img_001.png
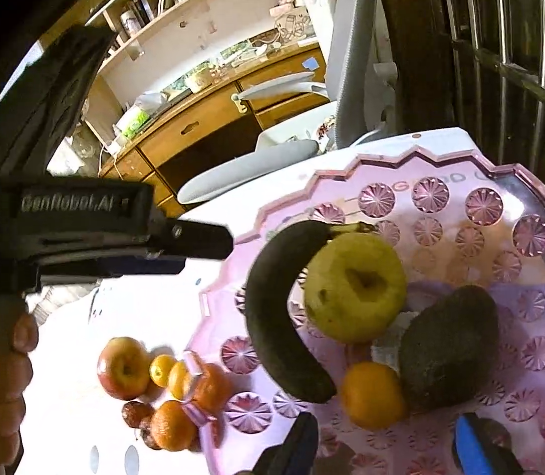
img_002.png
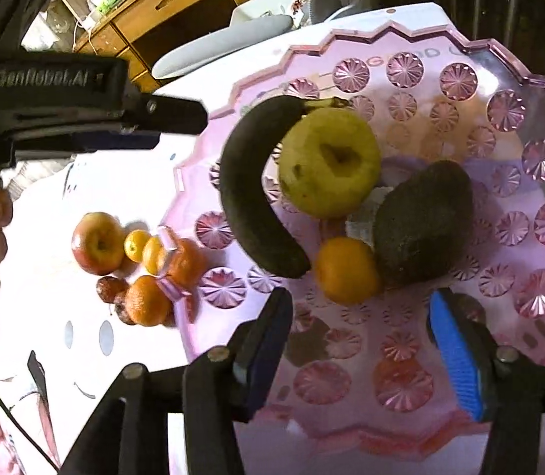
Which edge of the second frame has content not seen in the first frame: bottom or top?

Bottom

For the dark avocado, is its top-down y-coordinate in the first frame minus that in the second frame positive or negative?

Positive

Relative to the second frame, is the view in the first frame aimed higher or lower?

Higher

